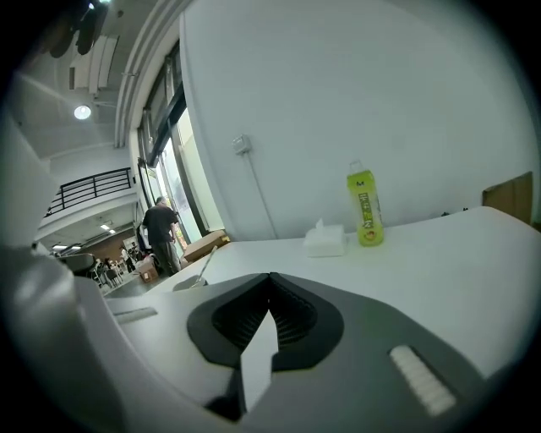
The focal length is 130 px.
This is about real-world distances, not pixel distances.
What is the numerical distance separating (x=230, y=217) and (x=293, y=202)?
448 mm

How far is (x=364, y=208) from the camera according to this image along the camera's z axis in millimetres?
249

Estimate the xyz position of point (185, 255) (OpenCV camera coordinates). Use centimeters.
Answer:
(-51.3, 26.8, 67.4)

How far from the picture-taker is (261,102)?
50.6 centimetres

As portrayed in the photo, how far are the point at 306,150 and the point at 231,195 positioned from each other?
50.5 cm

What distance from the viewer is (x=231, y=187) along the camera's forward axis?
0.750 metres

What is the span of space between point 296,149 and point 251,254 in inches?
18.88

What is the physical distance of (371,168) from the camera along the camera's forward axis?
38.7 centimetres

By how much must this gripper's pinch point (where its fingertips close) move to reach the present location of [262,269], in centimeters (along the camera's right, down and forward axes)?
(-1.7, 12.5, 26.8)

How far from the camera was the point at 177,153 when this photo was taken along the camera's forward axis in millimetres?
1459

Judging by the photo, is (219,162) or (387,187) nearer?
(387,187)

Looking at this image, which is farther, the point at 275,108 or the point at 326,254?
the point at 275,108

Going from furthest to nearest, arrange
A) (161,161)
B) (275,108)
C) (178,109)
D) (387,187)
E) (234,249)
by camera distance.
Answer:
(161,161) → (178,109) → (234,249) → (275,108) → (387,187)

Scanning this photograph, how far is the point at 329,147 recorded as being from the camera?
44.2 cm

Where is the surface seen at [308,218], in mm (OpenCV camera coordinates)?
(174, 32, 573)

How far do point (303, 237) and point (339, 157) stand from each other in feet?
1.280

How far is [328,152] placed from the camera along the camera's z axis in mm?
450

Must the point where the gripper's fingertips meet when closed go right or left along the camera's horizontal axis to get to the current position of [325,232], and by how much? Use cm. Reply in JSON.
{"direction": "right", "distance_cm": 15.3}

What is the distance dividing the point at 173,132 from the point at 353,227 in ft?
7.582

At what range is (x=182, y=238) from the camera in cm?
217.0

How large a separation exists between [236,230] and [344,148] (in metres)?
0.748

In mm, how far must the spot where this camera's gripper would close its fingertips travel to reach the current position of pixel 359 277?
220

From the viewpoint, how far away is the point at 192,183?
155.3 cm

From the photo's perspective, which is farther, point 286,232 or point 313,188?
point 286,232

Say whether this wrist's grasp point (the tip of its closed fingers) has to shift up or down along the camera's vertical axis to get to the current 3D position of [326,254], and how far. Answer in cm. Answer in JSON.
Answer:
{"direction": "down", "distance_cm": 5.7}

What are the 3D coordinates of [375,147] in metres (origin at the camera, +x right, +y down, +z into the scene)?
(0.381, -0.231, 0.357)

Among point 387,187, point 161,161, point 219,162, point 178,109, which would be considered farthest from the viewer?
point 161,161
